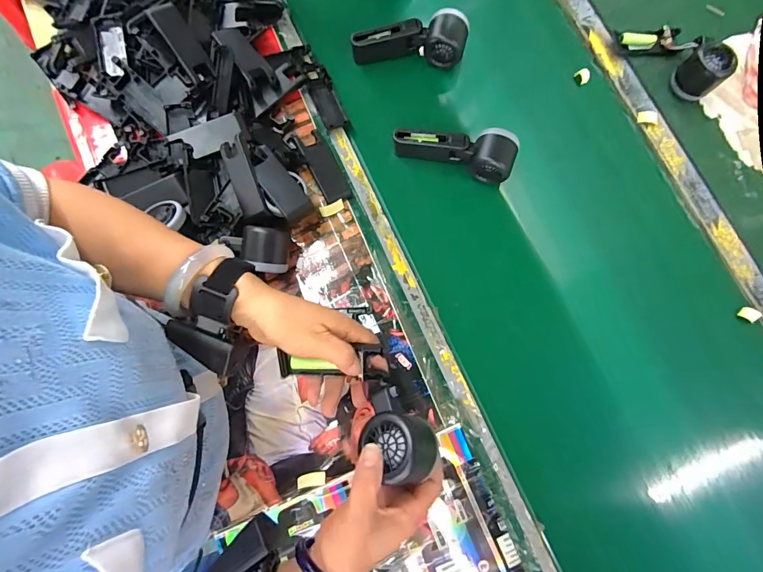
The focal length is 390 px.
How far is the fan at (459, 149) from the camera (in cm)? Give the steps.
Endpoints: (394, 152), (518, 152)
Real span: about 17.3 cm
Span in pixels = 518 - 394 = 124 px
Depth = focal length * real span / span in pixels = 390 * 17.3 / 124 = 54.4 cm
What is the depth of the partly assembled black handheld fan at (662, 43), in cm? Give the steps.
Endpoints: (617, 33), (699, 100)
Real span: about 15.4 cm
Span in pixels = sqrt((699 - 617)^2 + (100 - 33)^2) = 106 px
Depth = focal length * real span / span in pixels = 390 * 15.4 / 106 = 56.7 cm
